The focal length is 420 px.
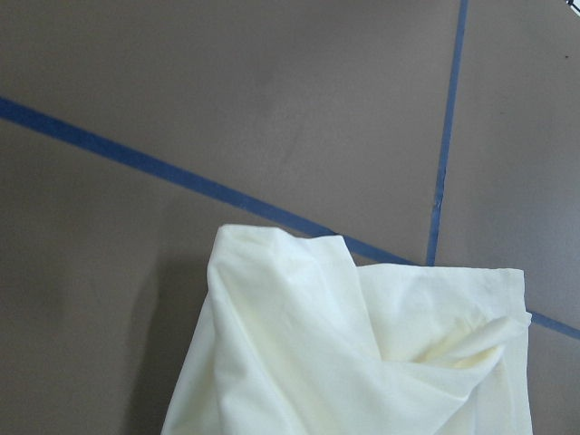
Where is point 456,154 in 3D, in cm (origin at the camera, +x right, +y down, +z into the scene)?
(14.4, -5.7, 36.7)

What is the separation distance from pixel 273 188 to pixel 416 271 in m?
0.127

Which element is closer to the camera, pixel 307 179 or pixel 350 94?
pixel 307 179

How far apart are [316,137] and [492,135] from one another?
0.208 m

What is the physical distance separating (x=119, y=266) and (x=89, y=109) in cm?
8.2

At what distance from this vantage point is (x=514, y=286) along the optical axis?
14.56 inches

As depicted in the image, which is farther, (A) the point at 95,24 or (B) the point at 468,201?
(B) the point at 468,201

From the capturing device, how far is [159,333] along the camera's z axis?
217 mm

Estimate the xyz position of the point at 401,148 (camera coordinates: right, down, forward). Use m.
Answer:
(0.088, -0.057, 0.332)

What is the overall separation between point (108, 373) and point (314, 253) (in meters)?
0.128

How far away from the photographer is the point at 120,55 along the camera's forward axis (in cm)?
22.5

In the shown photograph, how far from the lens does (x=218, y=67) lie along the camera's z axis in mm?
256

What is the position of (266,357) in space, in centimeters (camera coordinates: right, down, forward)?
(-1.3, 7.4, 22.6)

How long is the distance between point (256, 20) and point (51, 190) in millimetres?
166

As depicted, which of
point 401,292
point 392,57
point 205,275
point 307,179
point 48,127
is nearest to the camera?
point 48,127

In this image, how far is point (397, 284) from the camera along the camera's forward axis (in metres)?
0.298

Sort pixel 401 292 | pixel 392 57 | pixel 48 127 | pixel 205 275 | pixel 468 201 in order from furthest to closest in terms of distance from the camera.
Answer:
pixel 468 201, pixel 392 57, pixel 401 292, pixel 205 275, pixel 48 127

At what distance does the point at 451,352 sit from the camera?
1.026 feet

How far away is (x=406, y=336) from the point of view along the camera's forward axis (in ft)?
0.964

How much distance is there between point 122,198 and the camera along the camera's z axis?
0.711 feet

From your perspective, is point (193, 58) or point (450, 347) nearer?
point (193, 58)

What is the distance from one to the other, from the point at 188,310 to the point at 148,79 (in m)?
0.128

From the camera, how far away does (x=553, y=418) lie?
0.395 m
